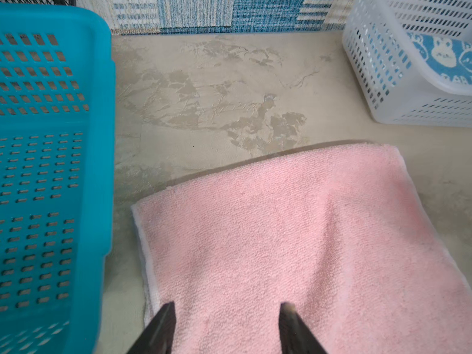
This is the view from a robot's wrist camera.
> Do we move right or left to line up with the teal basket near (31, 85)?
left
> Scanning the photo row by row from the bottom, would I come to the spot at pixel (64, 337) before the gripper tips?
yes
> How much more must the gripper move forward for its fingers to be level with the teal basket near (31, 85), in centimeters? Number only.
16.7
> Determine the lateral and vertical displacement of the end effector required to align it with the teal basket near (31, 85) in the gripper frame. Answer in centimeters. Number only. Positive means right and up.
[-19.8, 7.1]
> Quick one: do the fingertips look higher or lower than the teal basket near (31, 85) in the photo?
lower
